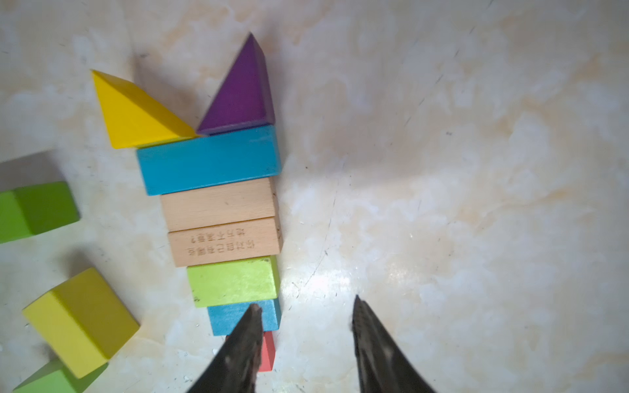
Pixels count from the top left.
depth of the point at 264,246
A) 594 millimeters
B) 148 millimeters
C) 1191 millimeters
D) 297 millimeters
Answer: B
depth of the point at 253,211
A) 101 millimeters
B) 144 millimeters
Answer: B
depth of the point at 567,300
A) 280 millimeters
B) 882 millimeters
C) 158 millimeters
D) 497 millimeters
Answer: C
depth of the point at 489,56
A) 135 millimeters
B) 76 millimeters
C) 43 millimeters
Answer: A
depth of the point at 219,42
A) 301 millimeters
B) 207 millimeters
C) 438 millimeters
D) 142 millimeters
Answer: D
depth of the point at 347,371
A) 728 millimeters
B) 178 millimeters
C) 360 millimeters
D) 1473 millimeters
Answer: B
